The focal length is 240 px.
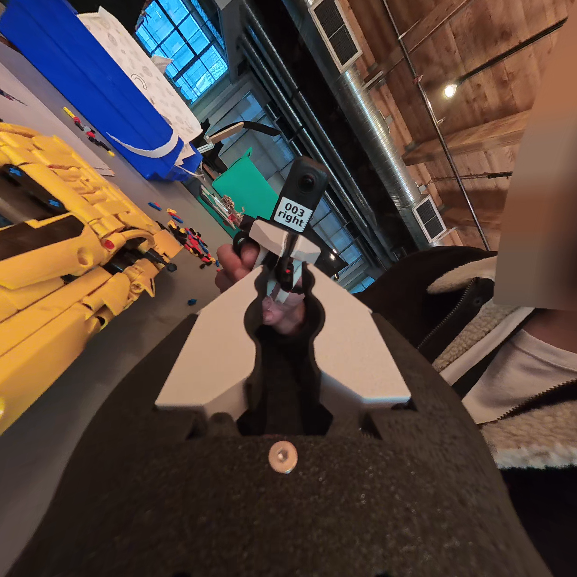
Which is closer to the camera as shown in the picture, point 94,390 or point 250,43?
point 94,390

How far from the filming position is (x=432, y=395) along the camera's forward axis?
0.07m

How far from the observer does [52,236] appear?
99mm

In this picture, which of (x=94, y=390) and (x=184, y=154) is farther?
(x=184, y=154)

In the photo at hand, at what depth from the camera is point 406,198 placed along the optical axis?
3672 millimetres

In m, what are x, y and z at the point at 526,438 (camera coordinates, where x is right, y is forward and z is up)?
(0.147, 0.150, -0.092)

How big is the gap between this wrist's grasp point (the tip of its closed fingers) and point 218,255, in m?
0.11

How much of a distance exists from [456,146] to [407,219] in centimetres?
125.1

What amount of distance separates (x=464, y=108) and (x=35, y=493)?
4157mm

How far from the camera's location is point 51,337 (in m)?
0.09

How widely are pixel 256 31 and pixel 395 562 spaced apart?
21.317 feet

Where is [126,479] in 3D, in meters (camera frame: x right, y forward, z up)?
(-0.031, 0.047, -0.037)

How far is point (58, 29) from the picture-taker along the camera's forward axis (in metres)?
0.36

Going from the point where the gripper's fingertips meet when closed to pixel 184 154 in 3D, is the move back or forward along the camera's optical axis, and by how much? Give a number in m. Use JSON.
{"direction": "forward", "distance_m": 0.405}

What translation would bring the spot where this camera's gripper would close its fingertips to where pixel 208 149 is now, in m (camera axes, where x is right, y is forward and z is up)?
(-0.485, 1.308, 0.826)

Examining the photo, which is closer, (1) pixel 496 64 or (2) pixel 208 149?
(2) pixel 208 149

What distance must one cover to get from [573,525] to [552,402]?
69 mm

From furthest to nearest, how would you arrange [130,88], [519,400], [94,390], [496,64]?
[496,64], [130,88], [519,400], [94,390]

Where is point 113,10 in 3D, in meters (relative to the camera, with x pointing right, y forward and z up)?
(-0.738, 1.019, 1.171)

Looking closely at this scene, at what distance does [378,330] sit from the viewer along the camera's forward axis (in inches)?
3.43

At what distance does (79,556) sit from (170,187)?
64.7 cm

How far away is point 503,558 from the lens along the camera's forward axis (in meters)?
0.04

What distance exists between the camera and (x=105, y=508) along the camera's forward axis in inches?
1.69

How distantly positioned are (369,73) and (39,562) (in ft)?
15.88

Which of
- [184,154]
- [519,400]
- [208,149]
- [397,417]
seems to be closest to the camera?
[397,417]

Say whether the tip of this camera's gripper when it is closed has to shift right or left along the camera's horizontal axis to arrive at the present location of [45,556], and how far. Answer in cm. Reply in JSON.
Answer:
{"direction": "left", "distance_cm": 4.1}

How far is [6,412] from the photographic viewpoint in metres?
0.07
